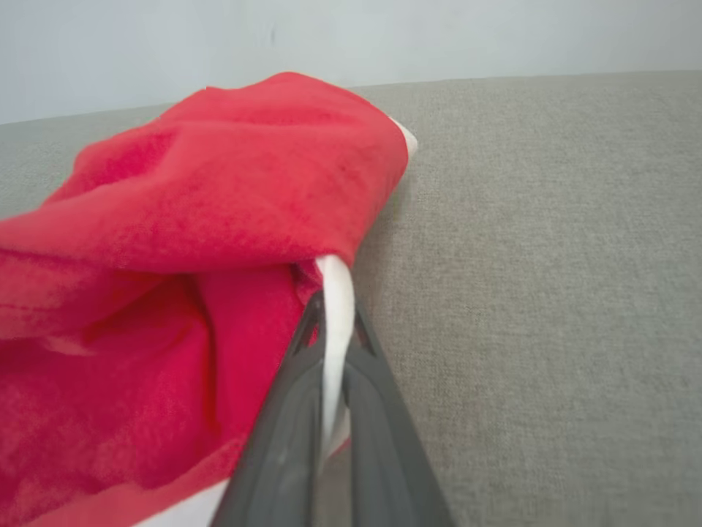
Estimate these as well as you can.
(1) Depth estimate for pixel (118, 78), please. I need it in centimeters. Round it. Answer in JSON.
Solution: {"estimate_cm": 51}
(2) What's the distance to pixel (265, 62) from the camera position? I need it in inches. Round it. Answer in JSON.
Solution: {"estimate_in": 18}
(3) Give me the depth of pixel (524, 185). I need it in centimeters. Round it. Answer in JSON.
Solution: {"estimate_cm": 19}
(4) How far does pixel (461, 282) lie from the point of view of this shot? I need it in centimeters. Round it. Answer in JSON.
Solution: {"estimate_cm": 16}
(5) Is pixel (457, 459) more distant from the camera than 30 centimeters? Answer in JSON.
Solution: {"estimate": false}
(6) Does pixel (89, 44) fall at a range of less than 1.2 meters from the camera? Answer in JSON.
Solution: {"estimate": true}
